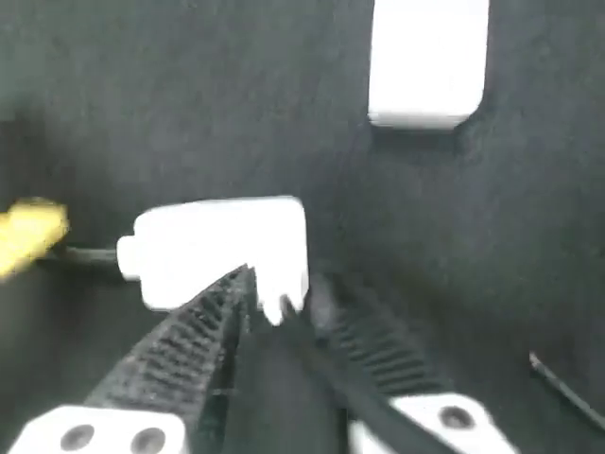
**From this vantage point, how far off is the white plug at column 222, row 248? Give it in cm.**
13 cm

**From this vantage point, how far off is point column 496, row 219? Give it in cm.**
14 cm

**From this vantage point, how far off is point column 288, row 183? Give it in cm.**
14 cm

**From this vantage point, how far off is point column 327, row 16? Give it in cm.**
14 cm

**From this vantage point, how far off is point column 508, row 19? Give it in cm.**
13 cm

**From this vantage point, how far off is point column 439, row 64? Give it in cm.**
12 cm

